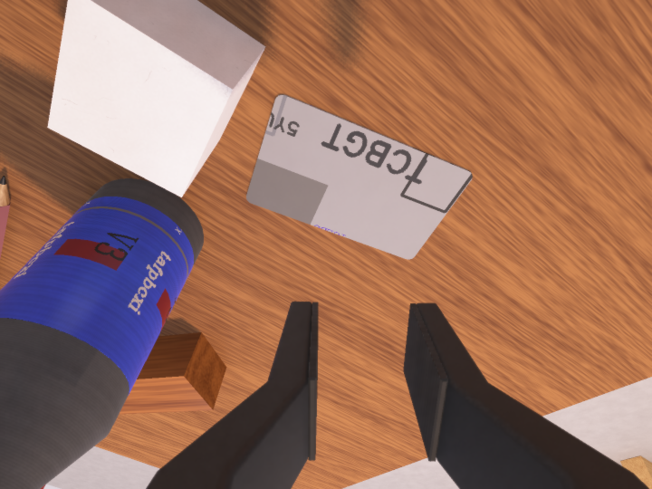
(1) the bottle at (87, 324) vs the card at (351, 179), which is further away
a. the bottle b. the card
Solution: b
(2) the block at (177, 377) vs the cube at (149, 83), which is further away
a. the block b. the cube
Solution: a
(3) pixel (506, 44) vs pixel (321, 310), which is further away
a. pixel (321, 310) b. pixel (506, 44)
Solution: a
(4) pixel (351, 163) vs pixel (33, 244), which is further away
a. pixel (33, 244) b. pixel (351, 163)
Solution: a
